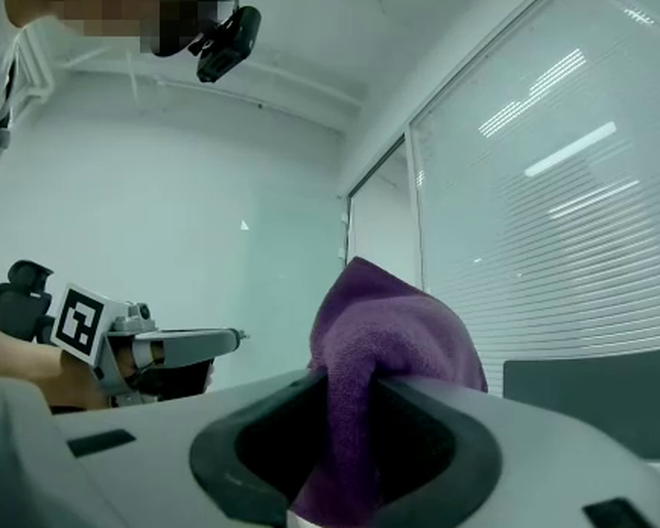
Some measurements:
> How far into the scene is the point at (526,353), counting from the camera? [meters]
0.504 m.
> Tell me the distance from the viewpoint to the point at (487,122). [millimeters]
759 mm.
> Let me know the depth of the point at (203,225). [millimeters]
1753 mm.
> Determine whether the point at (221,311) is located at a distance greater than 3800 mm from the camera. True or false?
False.
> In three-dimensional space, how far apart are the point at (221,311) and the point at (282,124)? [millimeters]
2055 mm.
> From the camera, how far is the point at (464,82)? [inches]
35.6 in.
